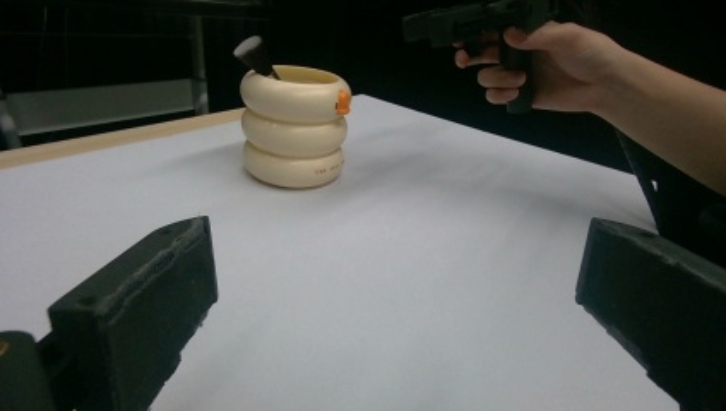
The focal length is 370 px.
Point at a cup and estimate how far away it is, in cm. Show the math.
Pixel: (298, 105)
Endpoints: (242, 126), (346, 126)
Apparent size = 346 - 242 = 104 px
Real size ~ 9.7 cm
Depth = focal length * real size / apparent size = 370 * 9.7 / 104 = 34.5 cm
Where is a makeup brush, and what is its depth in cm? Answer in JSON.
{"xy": [250, 52], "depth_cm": 31.0}
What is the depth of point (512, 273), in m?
0.296
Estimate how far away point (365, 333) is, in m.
0.223
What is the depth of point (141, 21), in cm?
152.9
